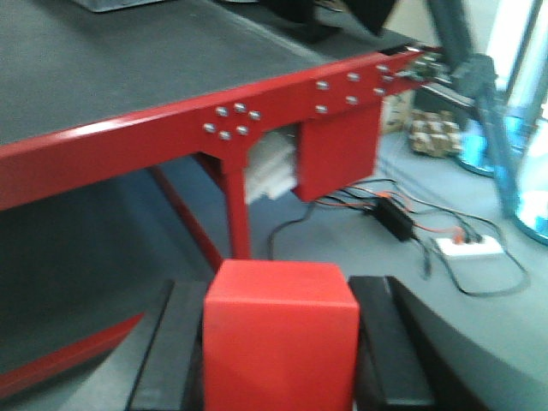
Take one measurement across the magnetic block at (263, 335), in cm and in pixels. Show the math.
Physical size ≈ 3.5 cm
Edge pixels: (202, 334), (357, 337)
Size in pixels = √((357 - 202)² + (337 - 334)²) = 155 px
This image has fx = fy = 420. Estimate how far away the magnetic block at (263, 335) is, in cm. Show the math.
Distance from the camera = focal length × physical size / size in pixels = 420 × 3.5 / 155 = 9.5 cm
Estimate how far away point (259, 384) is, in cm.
9.8
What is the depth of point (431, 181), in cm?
187.7
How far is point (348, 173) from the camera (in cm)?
114.9
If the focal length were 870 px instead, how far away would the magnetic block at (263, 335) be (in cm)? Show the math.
Distance from the camera = focal length × physical size / size in pixels = 870 × 3.5 / 155 = 19.6 cm
